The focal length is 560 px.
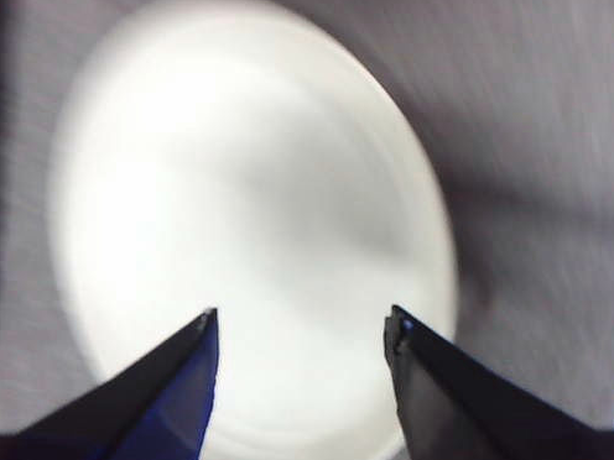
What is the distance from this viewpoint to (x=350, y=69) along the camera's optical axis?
19.7cm

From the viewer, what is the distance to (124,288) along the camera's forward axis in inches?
11.41

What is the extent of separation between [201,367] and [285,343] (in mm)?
136

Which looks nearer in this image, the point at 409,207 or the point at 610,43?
the point at 610,43

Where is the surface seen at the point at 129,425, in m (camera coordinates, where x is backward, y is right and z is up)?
(-0.082, -0.026, -0.028)

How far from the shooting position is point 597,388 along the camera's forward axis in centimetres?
19.4

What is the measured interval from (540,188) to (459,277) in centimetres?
4.2

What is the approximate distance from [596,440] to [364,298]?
0.165 meters

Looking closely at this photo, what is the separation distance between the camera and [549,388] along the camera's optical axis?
0.663 ft

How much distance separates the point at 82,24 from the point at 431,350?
26.3 centimetres

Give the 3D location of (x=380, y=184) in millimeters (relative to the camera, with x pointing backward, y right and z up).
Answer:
(-208, 27, 17)

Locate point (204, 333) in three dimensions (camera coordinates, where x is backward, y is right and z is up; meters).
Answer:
(-0.115, -0.021, -0.021)

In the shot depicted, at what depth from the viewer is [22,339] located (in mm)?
361

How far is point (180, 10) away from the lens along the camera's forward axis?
0.816ft

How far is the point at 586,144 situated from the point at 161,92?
0.577 feet

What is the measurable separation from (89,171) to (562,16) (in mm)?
220

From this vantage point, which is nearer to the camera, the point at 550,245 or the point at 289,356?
the point at 550,245

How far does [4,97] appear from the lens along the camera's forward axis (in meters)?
0.331

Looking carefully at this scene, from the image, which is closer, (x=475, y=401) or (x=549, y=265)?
(x=475, y=401)

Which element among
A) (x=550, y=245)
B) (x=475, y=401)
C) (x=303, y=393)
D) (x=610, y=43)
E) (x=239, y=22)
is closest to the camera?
(x=475, y=401)

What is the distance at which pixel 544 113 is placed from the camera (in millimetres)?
186

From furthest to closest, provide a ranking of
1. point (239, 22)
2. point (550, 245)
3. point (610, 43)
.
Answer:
point (239, 22) → point (550, 245) → point (610, 43)

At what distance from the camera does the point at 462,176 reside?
20.1 centimetres
